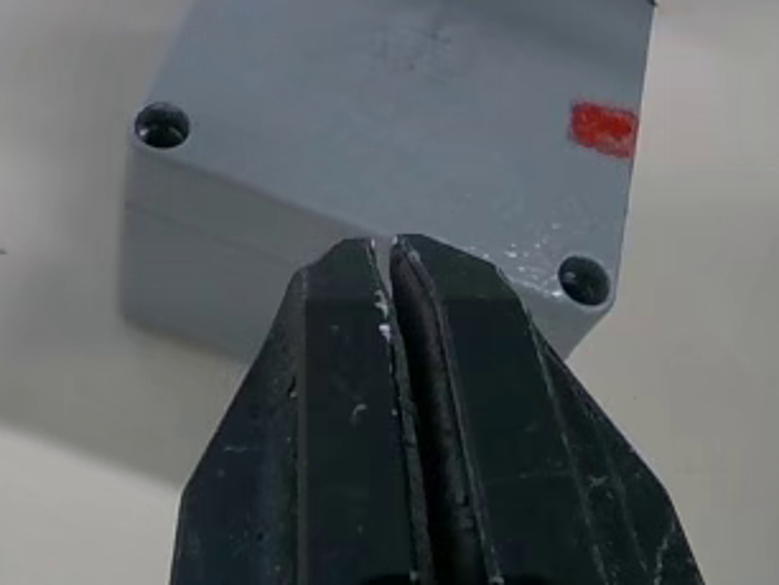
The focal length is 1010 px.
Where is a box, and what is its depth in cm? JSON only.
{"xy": [393, 105], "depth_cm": 14.3}
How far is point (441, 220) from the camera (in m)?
0.13
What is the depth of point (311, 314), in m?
0.08
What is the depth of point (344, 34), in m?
0.15
